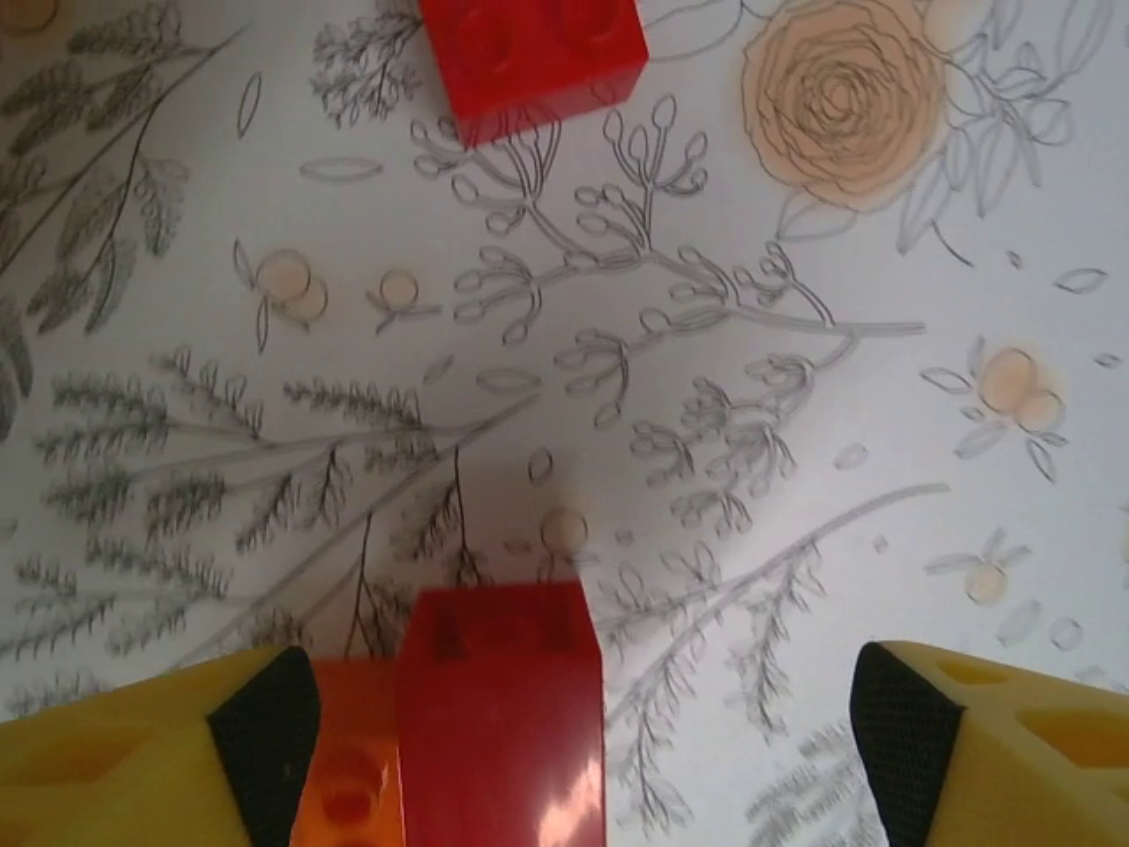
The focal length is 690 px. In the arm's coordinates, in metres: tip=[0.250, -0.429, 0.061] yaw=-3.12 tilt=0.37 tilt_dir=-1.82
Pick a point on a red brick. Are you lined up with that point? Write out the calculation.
Red brick: pixel (503, 706)
Spot straight below the gripper: (575, 640)
Gap right in the picture ≈ -0.011 m
Gap up in the picture ≈ -0.009 m
Picture right, in the arm's axes = (cos(yaw), sin(yaw)) = (cos(-3.12), sin(-3.12)) = (-1.000, -0.022)
Picture up, in the arm's axes = (-sin(yaw), cos(yaw)) = (0.022, -1.000)
Move = gap right × picture right + gap up × picture up = -0.011 × (-1.000, -0.022) + (-0.009) × (0.022, -1.000) = (0.011, 0.009) m
New position = tip + move = (0.250, -0.429) + (0.011, 0.009) = (0.261, -0.420) m
Length of the move = √(0.011² + 0.009²) = 0.014 m
Lined up (within 0.02 m)? 0.014 < 0.02, so yes
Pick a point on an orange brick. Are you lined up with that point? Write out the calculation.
Orange brick: pixel (350, 777)
Spot straight below the gripper: (575, 640)
Gap right in the picture ≈ -0.035 m
Gap up in the picture ≈ -0.020 m
Picture right, in the arm's axes = (cos(yaw), sin(yaw)) = (cos(-3.12), sin(-3.12)) = (-1.000, -0.022)
Picture up, in the arm's axes = (-sin(yaw), cos(yaw)) = (0.022, -1.000)
Move = gap right × picture right + gap up × picture up = -0.035 × (-1.000, -0.022) + (-0.020) × (0.022, -1.000) = (0.035, 0.021) m
New position = tip + move = (0.250, -0.429) + (0.035, 0.021) = (0.285, -0.408) m
Length of the move = √(0.035² + 0.021²) = 0.041 m
Lined up (within 0.02 m)? 0.041 ≥ 0.02, so no
